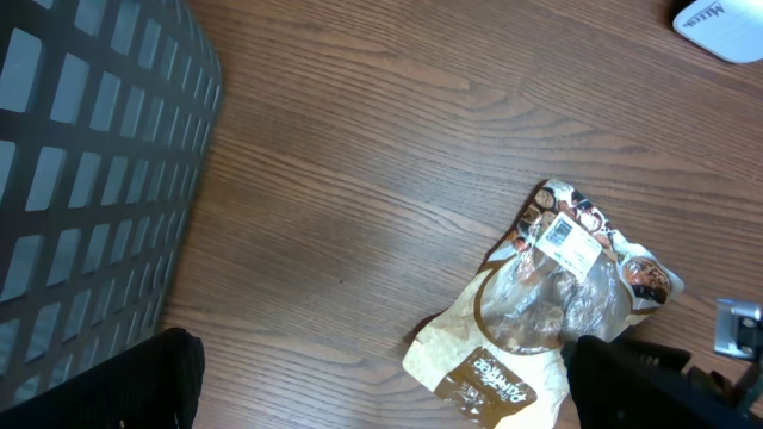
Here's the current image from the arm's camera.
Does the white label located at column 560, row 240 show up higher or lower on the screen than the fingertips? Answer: Higher.
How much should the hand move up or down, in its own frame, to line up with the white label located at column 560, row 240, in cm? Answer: Down 10.1 centimeters.
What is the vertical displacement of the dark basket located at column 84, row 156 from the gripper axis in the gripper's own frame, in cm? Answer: Up 1.9 centimeters.
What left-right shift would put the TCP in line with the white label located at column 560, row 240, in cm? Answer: Right 16.1 centimeters.
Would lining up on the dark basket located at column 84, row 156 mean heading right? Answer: No.
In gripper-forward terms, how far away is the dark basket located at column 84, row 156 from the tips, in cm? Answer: 9.8 centimeters.
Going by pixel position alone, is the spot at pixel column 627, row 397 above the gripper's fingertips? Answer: No.
